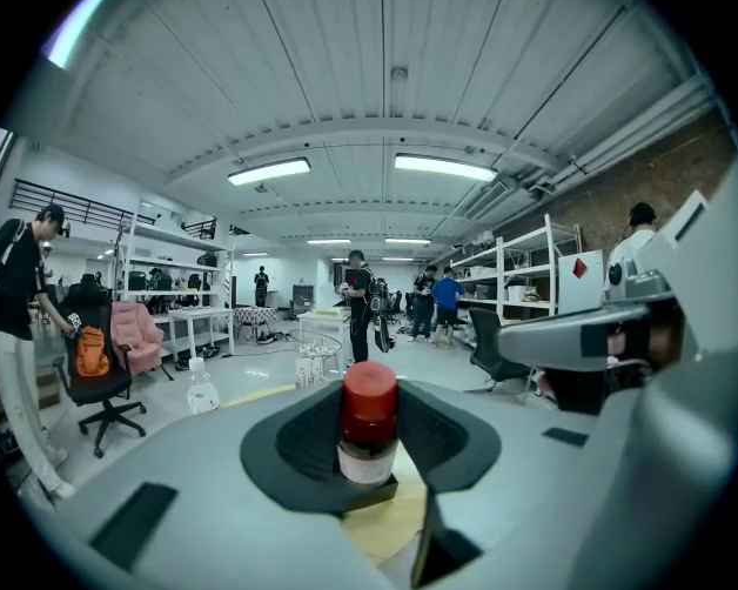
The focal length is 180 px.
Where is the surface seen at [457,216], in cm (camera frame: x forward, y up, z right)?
(324.7, 160.6, 181.3)

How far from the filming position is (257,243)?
4684mm

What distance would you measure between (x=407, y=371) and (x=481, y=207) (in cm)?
301.3

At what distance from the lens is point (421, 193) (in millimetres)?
2866

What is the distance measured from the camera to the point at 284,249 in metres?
4.72

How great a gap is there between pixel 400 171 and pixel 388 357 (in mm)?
2966

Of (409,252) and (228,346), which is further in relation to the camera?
(409,252)

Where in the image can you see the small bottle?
(367,408)

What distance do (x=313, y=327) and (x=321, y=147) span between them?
221.7cm

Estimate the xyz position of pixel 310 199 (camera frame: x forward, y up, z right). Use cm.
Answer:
(316.4, 188.7, -114.5)

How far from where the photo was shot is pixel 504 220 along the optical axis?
2.98 m

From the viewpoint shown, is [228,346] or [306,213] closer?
[228,346]

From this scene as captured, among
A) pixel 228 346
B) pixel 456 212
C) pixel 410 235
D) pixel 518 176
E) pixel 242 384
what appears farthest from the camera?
pixel 410 235

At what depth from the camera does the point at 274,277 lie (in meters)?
4.70

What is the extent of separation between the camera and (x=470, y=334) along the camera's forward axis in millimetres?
3371

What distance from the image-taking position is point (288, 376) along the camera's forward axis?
1979mm

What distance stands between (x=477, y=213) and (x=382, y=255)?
2.58 m

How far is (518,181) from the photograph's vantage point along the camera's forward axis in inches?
74.27
